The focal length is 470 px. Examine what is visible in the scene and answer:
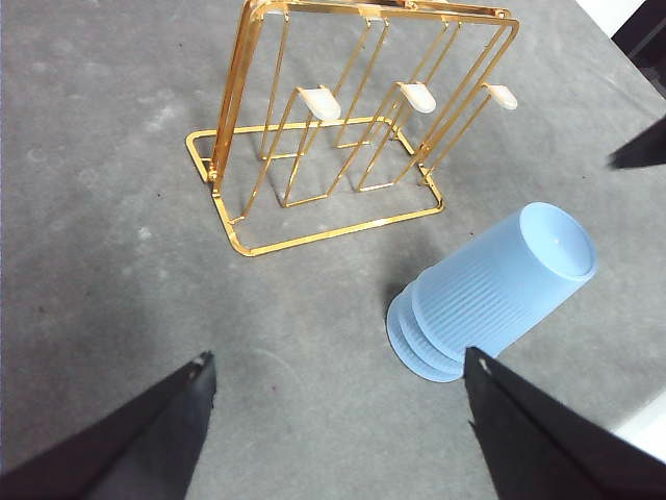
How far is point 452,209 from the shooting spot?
497 mm

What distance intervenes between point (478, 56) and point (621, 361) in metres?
0.453

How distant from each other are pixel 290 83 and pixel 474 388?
17.81 inches

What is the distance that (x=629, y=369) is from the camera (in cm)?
47.1

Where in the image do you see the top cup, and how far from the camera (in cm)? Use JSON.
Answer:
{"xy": [520, 276], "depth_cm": 28.5}

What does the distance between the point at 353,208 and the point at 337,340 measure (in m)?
0.135

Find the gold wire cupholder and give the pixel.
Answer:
(312,238)

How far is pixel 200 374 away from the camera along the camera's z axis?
0.359 ft

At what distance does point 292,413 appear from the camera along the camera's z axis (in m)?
0.328

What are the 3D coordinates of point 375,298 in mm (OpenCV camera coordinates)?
(29, 41, 402)

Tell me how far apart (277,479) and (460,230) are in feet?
0.972

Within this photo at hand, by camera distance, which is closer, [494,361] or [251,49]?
[494,361]

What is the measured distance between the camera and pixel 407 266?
1.424ft

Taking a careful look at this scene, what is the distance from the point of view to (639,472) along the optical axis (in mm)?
70

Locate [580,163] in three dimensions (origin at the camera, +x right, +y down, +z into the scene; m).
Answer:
(0.321, -0.117, 0.638)

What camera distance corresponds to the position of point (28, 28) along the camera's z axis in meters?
0.412

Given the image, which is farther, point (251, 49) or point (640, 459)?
point (251, 49)

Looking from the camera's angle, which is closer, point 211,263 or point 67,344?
point 67,344

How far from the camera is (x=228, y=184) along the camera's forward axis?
406mm
